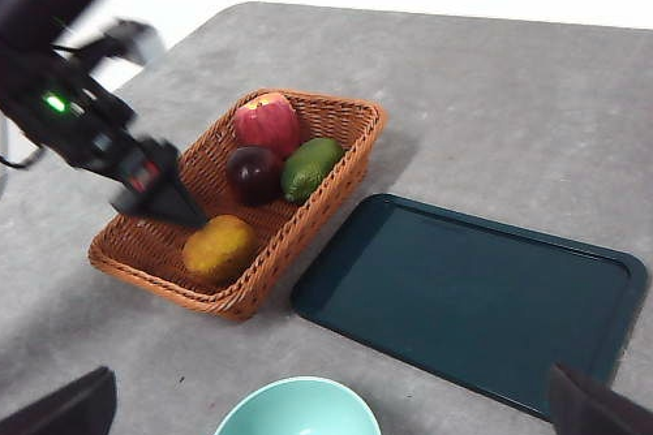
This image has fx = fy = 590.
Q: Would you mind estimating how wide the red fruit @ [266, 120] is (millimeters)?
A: 70 mm
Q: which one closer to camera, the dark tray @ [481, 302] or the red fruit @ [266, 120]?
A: the dark tray
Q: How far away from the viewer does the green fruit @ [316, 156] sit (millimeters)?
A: 586 mm
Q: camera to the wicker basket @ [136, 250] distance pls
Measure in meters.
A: 0.588 m
